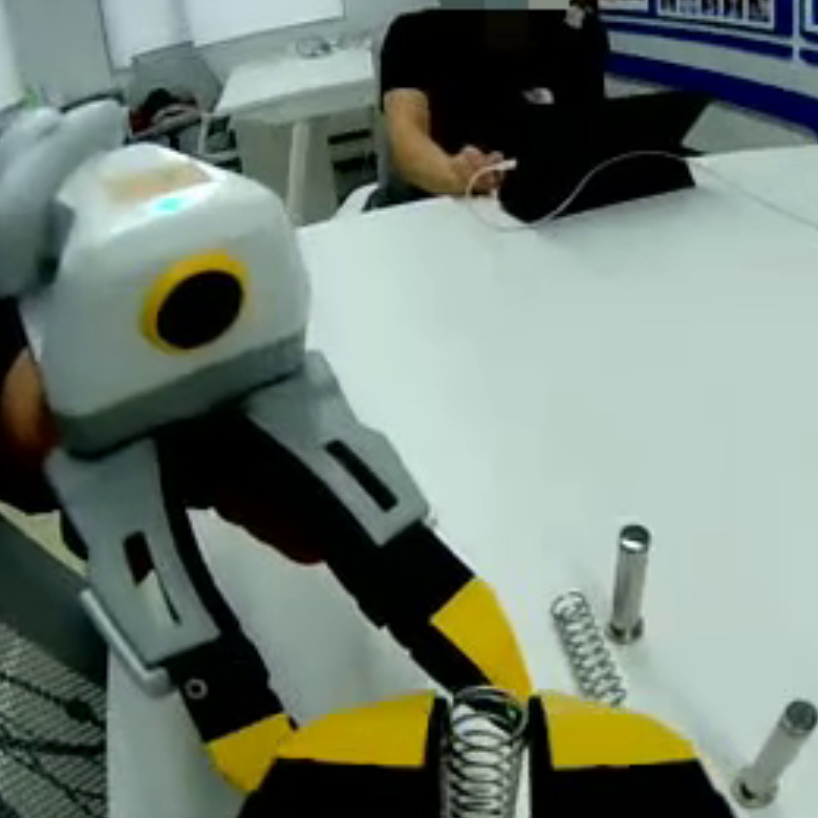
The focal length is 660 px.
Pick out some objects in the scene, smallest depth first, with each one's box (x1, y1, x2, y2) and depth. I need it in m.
1. metal cylindrical pin: [733, 698, 818, 809], 0.181 m
2. metal cylindrical pin: [607, 525, 651, 645], 0.224 m
3. black laptop: [497, 91, 708, 223], 0.648 m
4. white table: [214, 47, 378, 223], 1.854 m

